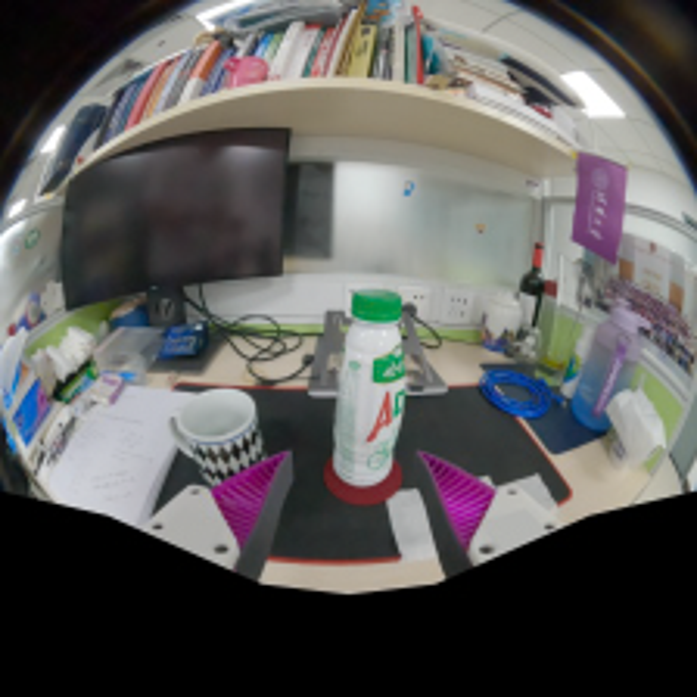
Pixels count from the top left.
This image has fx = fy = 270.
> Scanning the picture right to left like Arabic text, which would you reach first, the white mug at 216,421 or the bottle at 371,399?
The bottle.
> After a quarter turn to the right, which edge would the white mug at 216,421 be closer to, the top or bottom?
Top.
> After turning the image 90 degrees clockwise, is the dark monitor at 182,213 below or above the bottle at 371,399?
Above.
